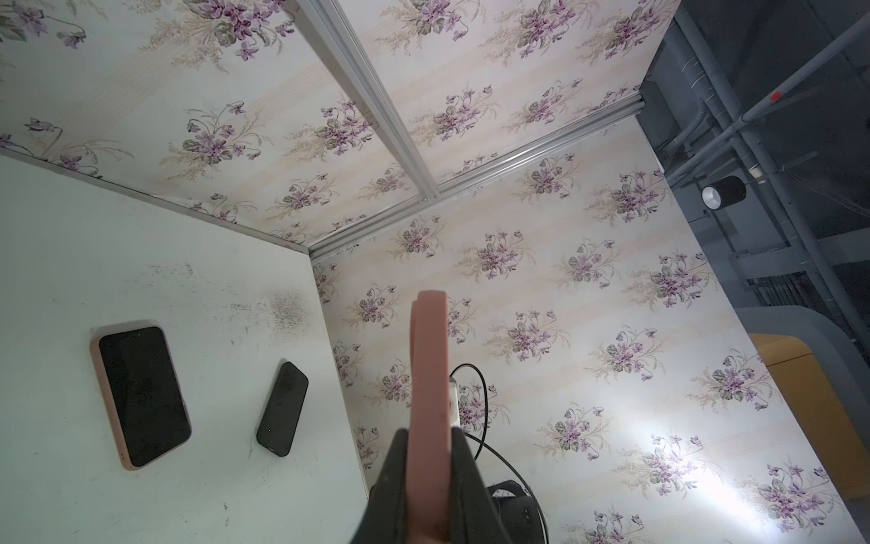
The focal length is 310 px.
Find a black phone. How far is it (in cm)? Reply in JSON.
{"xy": [276, 431], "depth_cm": 54.0}
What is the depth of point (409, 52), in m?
0.476
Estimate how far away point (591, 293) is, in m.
0.772
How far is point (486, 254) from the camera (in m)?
0.839
